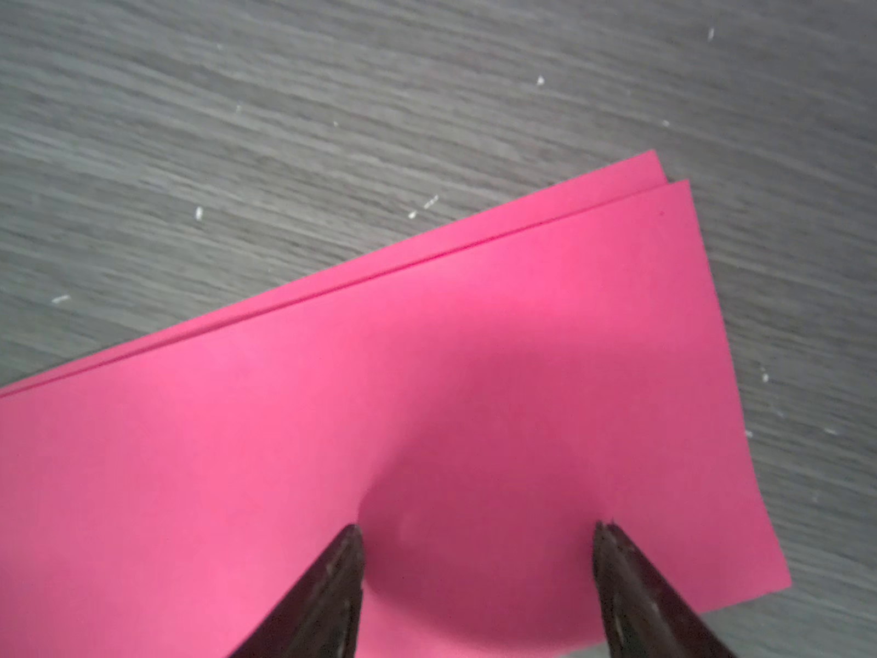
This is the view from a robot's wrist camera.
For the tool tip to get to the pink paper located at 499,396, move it 2 mm right, 34 mm up and 12 mm forward.
